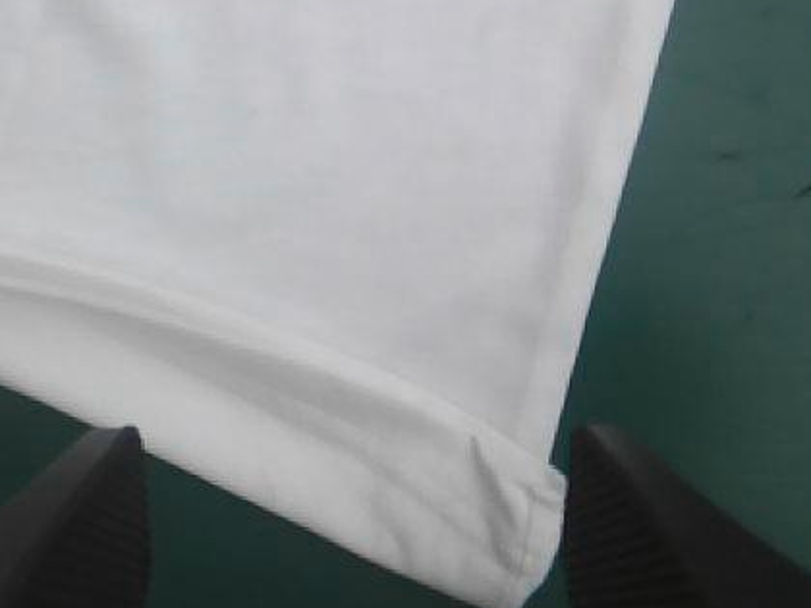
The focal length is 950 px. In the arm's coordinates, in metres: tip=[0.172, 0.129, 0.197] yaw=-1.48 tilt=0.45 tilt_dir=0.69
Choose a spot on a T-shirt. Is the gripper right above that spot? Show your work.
T-shirt: at (504, 531)
Going straight down, the gripper lands at: (466, 376)
Error right in the image ≈ 0.010 m
Error up in the image ≈ -0.037 m
Image right, in the arm's axes = (cos(yaw), sin(yaw)) = (cos(-1.48), sin(-1.48)) = (0.091, -0.996)
Image up, in the arm's axes = (-sin(yaw), cos(yaw)) = (0.996, 0.091)
Move = error right · image right + error up · image up = 0.010 · (0.091, -0.996) + (-0.037) · (0.996, 0.091) = (-0.036, -0.013) m
Target = tip + move = (0.172, 0.129) + (-0.036, -0.013) = (0.136, 0.116) m
Distance to move = √((-0.036)² + (-0.013)²) = 0.038 m
Lined up (within 0.02 m)? 0.038 ≥ 0.02, so no
